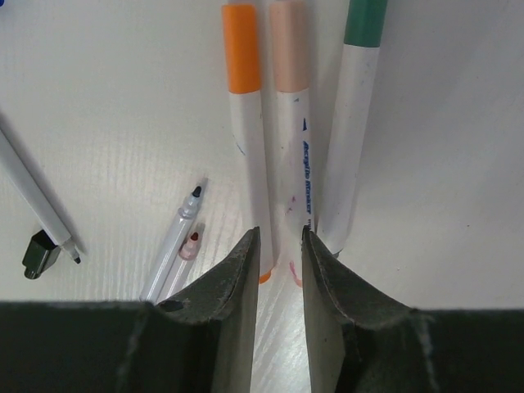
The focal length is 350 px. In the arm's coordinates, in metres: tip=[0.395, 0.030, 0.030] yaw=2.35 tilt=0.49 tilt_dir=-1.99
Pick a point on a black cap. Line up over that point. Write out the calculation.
Black cap: at (43, 250)
Spot straight below the gripper: (285, 223)
Error right in the image ≈ -0.133 m
Error up in the image ≈ -0.029 m
Image right, in the arm's axes = (cos(yaw), sin(yaw)) = (cos(2.35), sin(2.35)) = (-0.703, 0.711)
Image up, in the arm's axes = (-sin(yaw), cos(yaw)) = (-0.711, -0.703)
Move = error right × image right + error up × image up = -0.133 × (-0.703, 0.711) + (-0.029) × (-0.711, -0.703) = (0.114, -0.074) m
Target = tip + move = (0.395, 0.030) + (0.114, -0.074) = (0.509, -0.044) m
Distance to move = √(0.114² + (-0.074)²) = 0.136 m
Already lined up (within 0.02 m)? 0.136 ≥ 0.02, so no
